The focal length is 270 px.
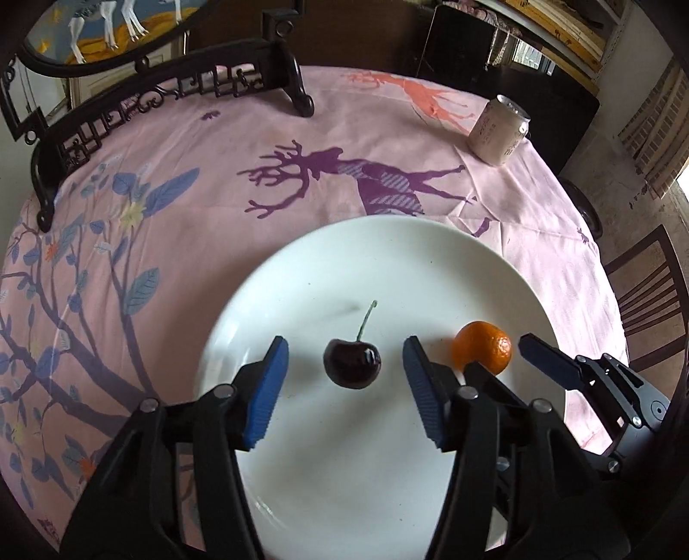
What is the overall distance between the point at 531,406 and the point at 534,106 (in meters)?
1.869

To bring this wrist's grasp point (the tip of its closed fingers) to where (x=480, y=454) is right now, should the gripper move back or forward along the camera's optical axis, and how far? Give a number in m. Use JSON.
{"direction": "back", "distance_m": 0.082}

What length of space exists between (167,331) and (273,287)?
8.7 cm

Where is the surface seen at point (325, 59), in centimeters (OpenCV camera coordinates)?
(-6.8, -75.4, 70.9)

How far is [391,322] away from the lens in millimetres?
173

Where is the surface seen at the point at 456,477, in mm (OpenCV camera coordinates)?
(26, 48, 44)

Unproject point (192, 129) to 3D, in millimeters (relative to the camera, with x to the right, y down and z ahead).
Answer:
(-183, -173, 245)

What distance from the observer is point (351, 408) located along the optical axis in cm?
14.6

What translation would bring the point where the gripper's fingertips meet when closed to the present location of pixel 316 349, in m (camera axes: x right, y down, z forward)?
(-0.017, 0.012, 0.027)

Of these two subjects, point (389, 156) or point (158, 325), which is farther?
point (389, 156)

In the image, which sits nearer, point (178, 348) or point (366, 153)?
point (178, 348)

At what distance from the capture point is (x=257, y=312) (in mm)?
141

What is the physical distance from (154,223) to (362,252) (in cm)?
17.5

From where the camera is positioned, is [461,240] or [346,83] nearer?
[461,240]

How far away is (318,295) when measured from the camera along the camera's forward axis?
0.164 meters

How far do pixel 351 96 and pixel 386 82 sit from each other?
112 mm

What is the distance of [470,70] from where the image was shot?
160.5 cm

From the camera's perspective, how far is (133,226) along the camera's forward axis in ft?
0.580

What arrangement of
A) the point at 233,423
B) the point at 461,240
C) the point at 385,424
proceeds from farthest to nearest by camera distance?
the point at 461,240 → the point at 385,424 → the point at 233,423

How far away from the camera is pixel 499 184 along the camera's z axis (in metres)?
0.278

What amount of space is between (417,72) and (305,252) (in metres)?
0.983

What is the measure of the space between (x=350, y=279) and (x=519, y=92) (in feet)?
6.871

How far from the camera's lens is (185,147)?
228 millimetres

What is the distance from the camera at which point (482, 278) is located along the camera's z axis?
0.185m

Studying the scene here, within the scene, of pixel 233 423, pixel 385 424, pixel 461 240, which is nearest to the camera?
pixel 233 423

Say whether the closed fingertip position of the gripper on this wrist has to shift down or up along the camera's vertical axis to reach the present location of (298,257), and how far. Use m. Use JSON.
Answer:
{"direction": "up", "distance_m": 0.044}

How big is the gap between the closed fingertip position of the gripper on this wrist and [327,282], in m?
0.048
